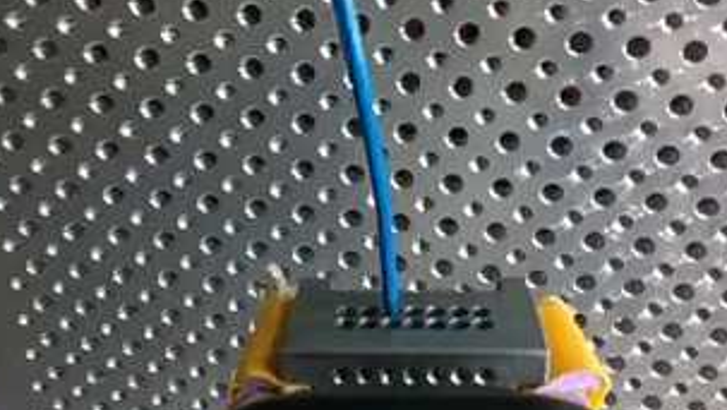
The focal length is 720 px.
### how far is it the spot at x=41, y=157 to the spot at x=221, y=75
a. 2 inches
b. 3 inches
b

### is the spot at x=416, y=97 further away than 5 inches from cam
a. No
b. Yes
b

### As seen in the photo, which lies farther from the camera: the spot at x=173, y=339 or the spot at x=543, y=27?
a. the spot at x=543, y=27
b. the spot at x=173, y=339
b

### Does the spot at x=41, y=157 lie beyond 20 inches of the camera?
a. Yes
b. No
b

